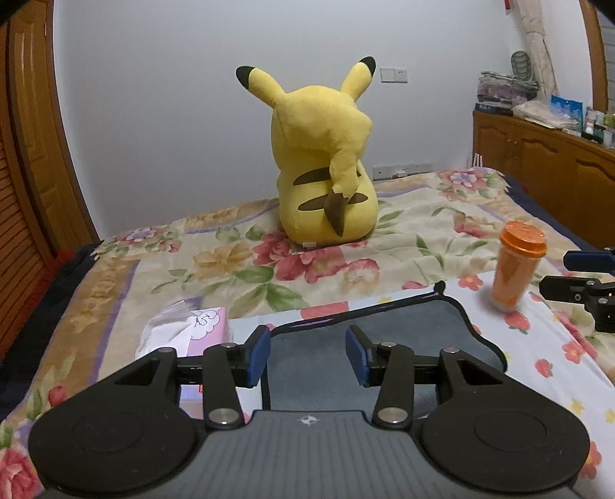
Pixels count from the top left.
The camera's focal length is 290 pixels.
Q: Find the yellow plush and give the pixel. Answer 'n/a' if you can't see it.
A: [327, 173]
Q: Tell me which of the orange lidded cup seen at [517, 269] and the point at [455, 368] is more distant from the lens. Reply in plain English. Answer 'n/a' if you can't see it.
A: The more distant is the orange lidded cup seen at [517, 269].
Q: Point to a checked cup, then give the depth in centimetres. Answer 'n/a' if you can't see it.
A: n/a
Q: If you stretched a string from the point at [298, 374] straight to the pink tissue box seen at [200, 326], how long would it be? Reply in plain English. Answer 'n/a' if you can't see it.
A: Approximately 14 centimetres.
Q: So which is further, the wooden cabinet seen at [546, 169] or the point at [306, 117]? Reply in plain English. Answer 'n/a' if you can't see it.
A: It's the wooden cabinet seen at [546, 169].
